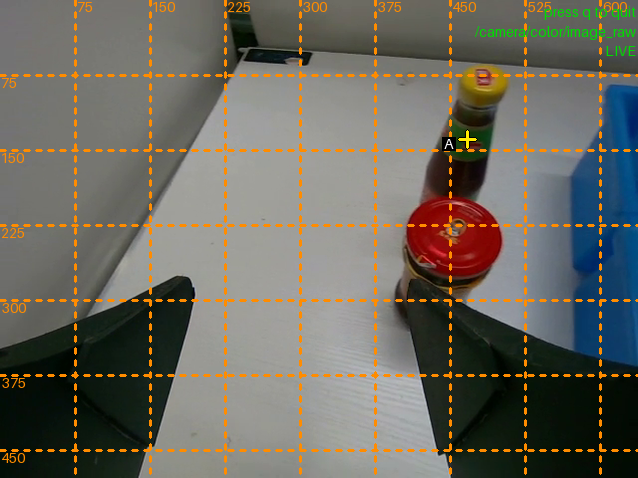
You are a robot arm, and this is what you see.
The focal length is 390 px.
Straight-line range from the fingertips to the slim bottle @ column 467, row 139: 8.6 in.
